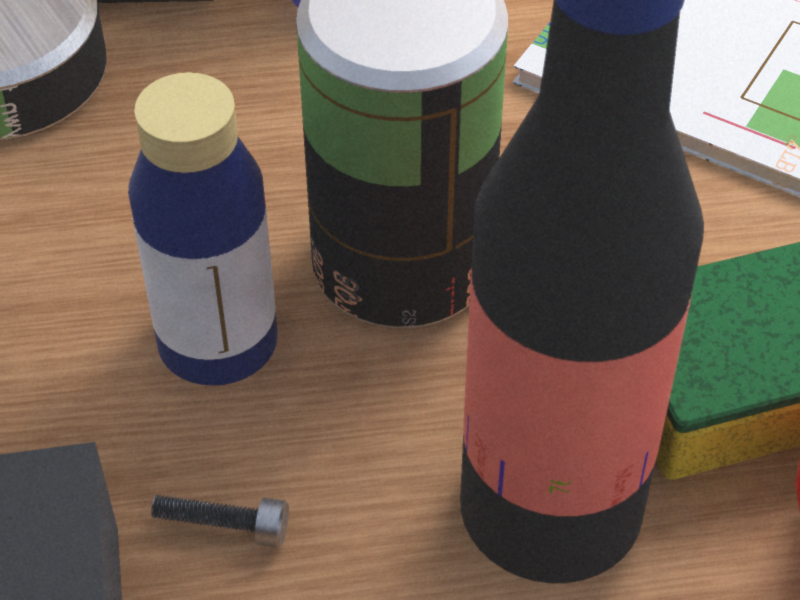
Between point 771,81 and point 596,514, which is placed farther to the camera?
point 771,81

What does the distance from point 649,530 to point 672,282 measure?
140mm

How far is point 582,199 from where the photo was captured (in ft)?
1.28

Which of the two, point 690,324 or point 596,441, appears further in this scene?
point 690,324

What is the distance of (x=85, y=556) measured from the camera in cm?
46.1

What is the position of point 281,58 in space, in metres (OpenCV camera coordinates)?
(-0.049, -0.100, 0.668)

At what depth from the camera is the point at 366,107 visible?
492 mm

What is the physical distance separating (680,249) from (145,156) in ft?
0.58

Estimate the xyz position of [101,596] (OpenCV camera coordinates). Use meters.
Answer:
(-0.083, 0.083, 0.453)

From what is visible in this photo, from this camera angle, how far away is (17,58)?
616 mm

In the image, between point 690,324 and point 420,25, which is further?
point 690,324

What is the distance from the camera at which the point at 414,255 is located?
542 millimetres

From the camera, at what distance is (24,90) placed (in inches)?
24.31

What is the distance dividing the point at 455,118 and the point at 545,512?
4.85 inches

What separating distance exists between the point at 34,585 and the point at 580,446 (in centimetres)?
15.8

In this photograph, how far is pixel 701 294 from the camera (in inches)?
21.39

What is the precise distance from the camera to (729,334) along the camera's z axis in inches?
20.96
